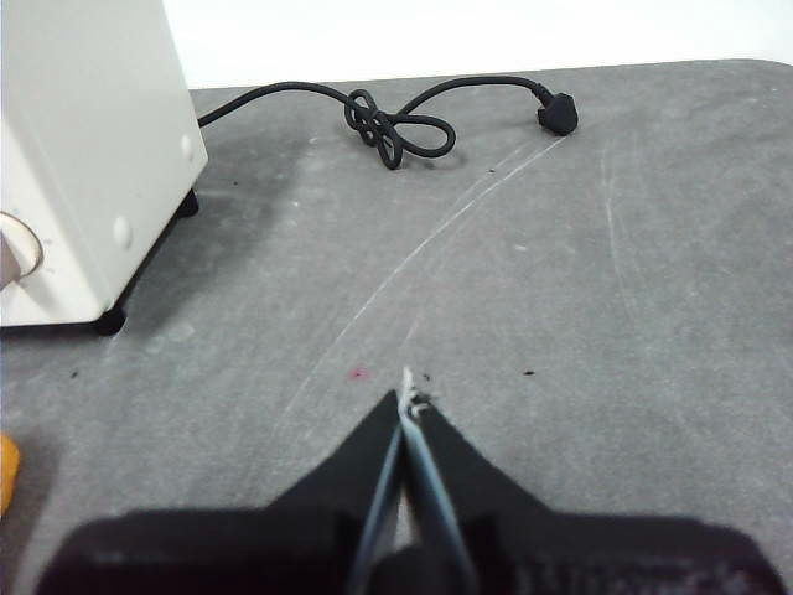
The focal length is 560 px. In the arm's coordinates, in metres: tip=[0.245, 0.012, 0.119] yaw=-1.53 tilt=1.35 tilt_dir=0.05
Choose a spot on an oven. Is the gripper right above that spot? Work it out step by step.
Oven: pixel (87, 160)
Spot straight below the gripper: below the picture
Gap right in the picture ≈ -0.162 m
Gap up in the picture ≈ 0.180 m
Picture right, in the arm's axes = (cos(yaw), sin(yaw)) = (cos(-1.53), sin(-1.53)) = (0.041, -0.999)
Picture up, in the arm's axes = (-sin(yaw), cos(yaw)) = (0.999, 0.041)
Move = gap right × picture right + gap up × picture up = -0.162 × (0.041, -0.999) + 0.180 × (0.999, 0.041) = (0.173, 0.169) m
Target = tip + move = (0.245, 0.012) + (0.173, 0.169) = (0.418, 0.181) m
Distance to move = √(0.173² + 0.169²) = 0.242 m
Lined up (within 0.02 m)? 0.242 ≥ 0.02, so no
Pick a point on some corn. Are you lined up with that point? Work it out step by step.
Corn: pixel (6, 471)
Spot straight below the gripper: below the picture
Gap right in the picture ≈ -0.169 m
Gap up in the picture ≈ 0.057 m
Picture right, in the arm's axes = (cos(yaw), sin(yaw)) = (cos(-1.53), sin(-1.53)) = (0.041, -0.999)
Picture up, in the arm's axes = (-sin(yaw), cos(yaw)) = (0.999, 0.041)
Move = gap right × picture right + gap up × picture up = -0.169 × (0.041, -0.999) + 0.057 × (0.999, 0.041) = (0.050, 0.171) m
Target = tip + move = (0.245, 0.012) + (0.050, 0.171) = (0.295, 0.183) m
Distance to move = √(0.050² + 0.171²) = 0.178 m
Lined up (within 0.02 m)? 0.178 ≥ 0.02, so no
